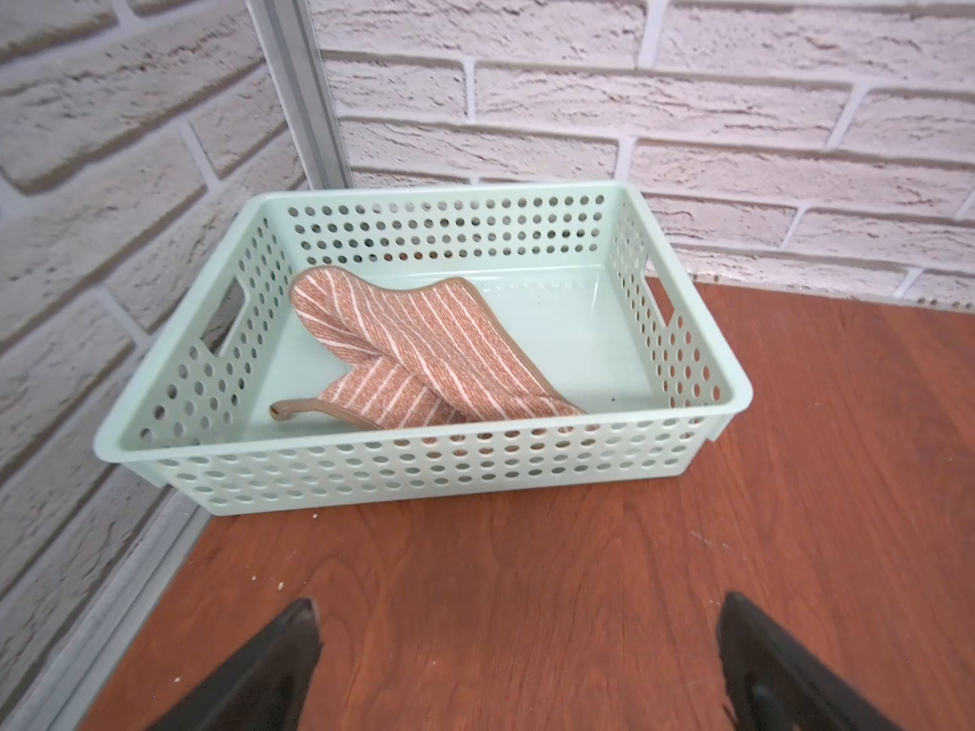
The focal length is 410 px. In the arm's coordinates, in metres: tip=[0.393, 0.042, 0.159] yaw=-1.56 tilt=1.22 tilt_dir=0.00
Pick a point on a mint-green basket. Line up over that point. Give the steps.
Mint-green basket: at (556, 250)
Going straight down, the gripper lands at: (519, 698)
Error right in the image ≈ 0.036 m
Error up in the image ≈ 0.332 m
Image right, in the arm's axes = (cos(yaw), sin(yaw)) = (cos(-1.56), sin(-1.56)) = (0.011, -1.000)
Image up, in the arm's axes = (-sin(yaw), cos(yaw)) = (1.000, 0.011)
Move = error right × image right + error up × image up = 0.036 × (0.011, -1.000) + 0.332 × (1.000, 0.011) = (0.332, -0.032) m
New position = tip + move = (0.393, 0.042) + (0.332, -0.032) = (0.725, 0.010) m
Length of the move = √(0.332² + (-0.032)²) = 0.334 m
Lined up to begin with (within 0.02 m)? 0.334 ≥ 0.02, so no
